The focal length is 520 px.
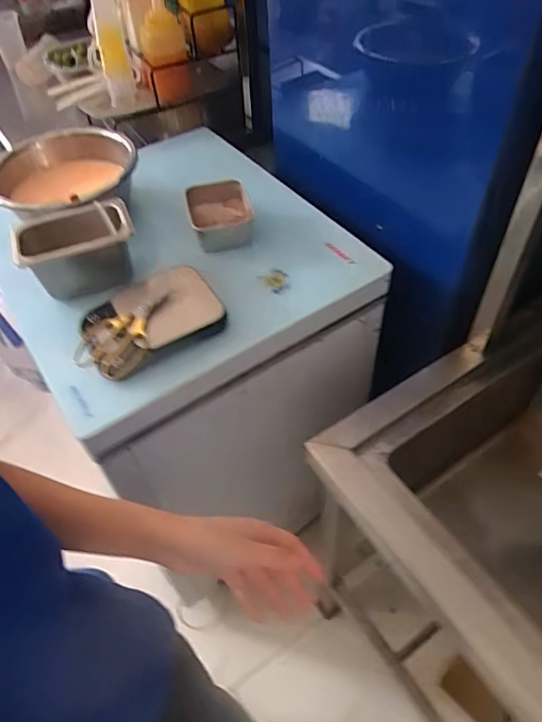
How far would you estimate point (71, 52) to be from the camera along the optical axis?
1.444 metres

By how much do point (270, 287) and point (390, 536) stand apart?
0.397 meters

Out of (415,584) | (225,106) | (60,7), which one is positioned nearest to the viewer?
(415,584)

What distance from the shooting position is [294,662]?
1.177m

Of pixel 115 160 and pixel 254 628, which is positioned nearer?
pixel 115 160

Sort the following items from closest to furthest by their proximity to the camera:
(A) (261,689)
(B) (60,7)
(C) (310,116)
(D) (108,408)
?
1. (D) (108,408)
2. (A) (261,689)
3. (C) (310,116)
4. (B) (60,7)

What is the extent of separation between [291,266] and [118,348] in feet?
0.993

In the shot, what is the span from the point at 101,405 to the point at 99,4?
3.479 feet

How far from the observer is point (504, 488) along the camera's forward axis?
3.475 feet

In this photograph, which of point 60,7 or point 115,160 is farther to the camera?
point 60,7

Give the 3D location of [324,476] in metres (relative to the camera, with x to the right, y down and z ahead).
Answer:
(0.073, 0.156, 0.700)

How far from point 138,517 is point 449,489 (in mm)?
851

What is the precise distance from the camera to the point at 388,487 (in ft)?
2.236

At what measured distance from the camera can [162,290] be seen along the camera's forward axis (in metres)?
0.761

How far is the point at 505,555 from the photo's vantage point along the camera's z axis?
1.070 meters

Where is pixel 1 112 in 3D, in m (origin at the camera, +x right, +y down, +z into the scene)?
(-0.927, -0.855, 1.786)

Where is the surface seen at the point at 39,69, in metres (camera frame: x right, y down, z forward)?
(-0.706, -0.890, 1.579)

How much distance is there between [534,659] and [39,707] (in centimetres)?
48.9

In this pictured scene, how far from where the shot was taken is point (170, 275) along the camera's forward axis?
779mm

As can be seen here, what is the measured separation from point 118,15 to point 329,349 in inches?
36.60

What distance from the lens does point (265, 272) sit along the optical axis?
2.730 ft

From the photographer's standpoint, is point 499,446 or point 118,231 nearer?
point 118,231

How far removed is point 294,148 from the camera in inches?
43.75
